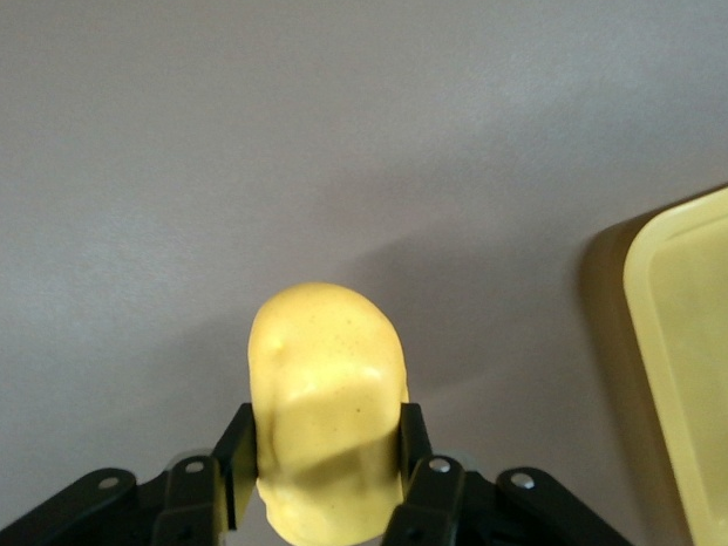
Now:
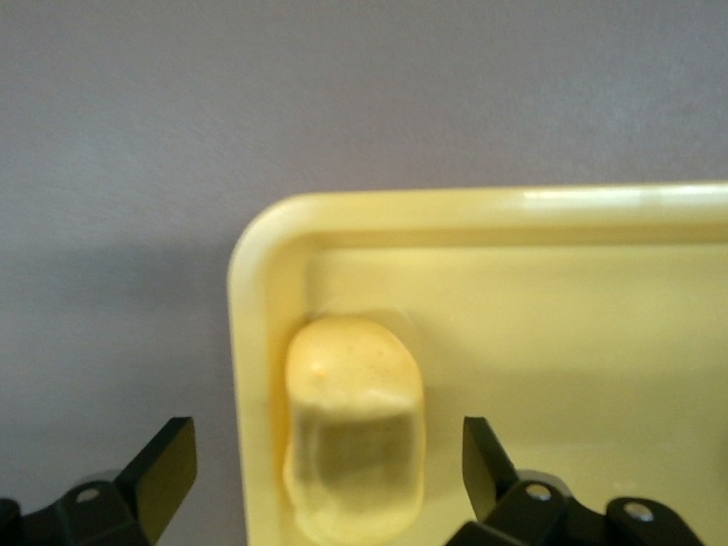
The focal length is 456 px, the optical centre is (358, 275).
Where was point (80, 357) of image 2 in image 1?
[467, 421]
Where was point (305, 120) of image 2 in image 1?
[604, 176]
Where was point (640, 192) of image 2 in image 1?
out of view
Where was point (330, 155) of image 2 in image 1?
[628, 195]
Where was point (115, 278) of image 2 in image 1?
[484, 344]
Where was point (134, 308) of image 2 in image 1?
[505, 363]
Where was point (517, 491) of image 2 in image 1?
on the gripper
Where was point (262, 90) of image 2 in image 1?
[567, 164]
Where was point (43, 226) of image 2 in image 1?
[411, 325]
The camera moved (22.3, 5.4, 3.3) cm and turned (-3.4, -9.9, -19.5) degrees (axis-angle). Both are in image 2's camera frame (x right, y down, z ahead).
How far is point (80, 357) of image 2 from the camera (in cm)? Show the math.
Same point in image 1: (467, 421)
Lens distortion: small
Without the rotation = (467, 421) rotated by (3.4, 9.9, 19.5) degrees = (497, 440)
Parallax in x = 497 - 80 = 417 px
Pixels from centre = 497 - 358 = 139 px
Depth = (focal length × move right - pixels from centre × move ahead) / parallax = (456 × 22.3 - 139 × 3.3) / 417 = (10168.8 - 458.7) / 417 = 9710.1 / 417 = 23.3 cm
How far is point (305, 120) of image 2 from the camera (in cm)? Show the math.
Same point in image 1: (604, 176)
Lens distortion: small
Without the rotation = (604, 176) rotated by (3.4, 9.9, 19.5) degrees = (747, 248)
Parallax in x = 747 - 305 = 442 px
Pixels from centre = 747 - 358 = 389 px
Depth = (focal length × move right - pixels from centre × move ahead) / parallax = (456 × 22.3 - 389 × 3.3) / 442 = (10168.8 - 1283.7) / 442 = 8885.1 / 442 = 20.1 cm
